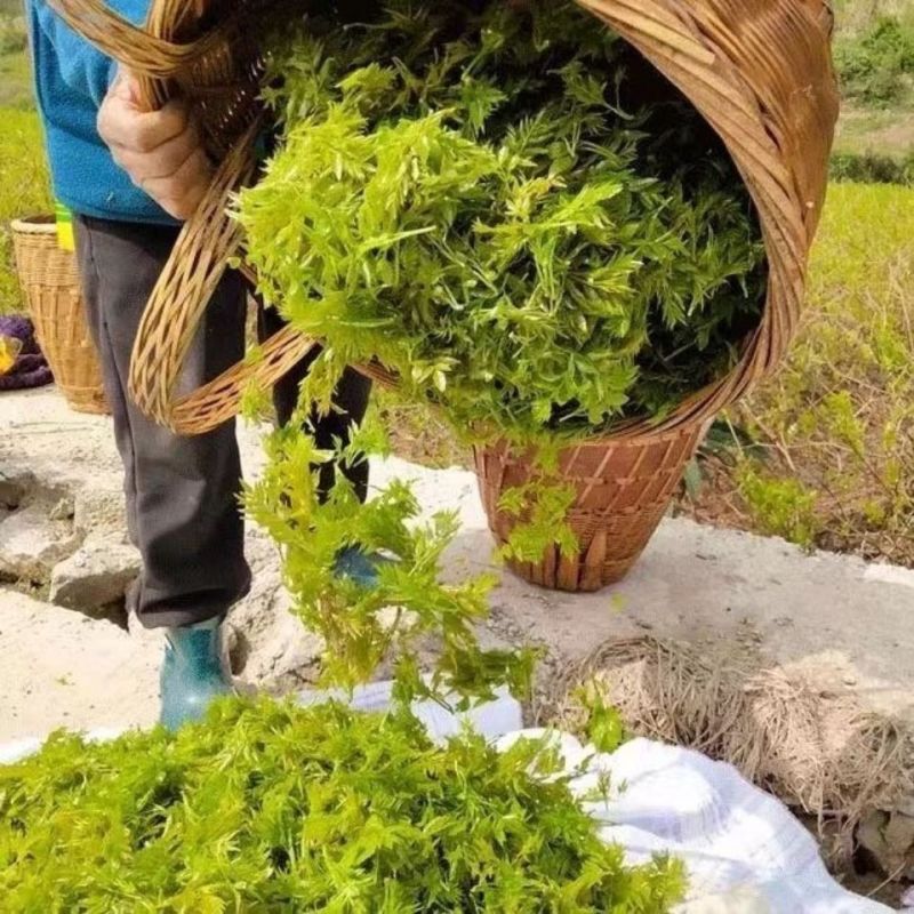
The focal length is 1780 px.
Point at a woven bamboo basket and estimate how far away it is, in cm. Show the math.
Position in the image: (59, 312)
Opposite edges: (27, 218), (91, 413)
Apparent size = sqrt((91 - 27)^2 + (413 - 218)^2) = 205 px
Physical size: about 49.7 cm
Distance from the camera = focal length * physical size / apparent size = 1780 * 49.7 / 205 = 431.5 cm
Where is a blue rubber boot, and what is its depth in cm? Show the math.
Position in the image: (192, 673)
Opposite edges: (176, 729), (205, 622)
Apparent size = sqrt((205 - 176)^2 + (729 - 622)^2) = 111 px
Physical size: about 17.6 cm
Distance from the camera = focal length * physical size / apparent size = 1780 * 17.6 / 111 = 282.2 cm
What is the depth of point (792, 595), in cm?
328.4
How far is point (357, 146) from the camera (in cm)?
190.5
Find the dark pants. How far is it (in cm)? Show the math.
Position in the image: (176, 464)
Opposite edges: (145, 227), (221, 611)
Apparent size = sqrt((221 - 145)^2 + (611 - 227)^2) = 391 px
Physical size: about 59.8 cm
Distance from the camera = focal length * physical size / apparent size = 1780 * 59.8 / 391 = 272.2 cm
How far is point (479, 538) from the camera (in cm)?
346.2
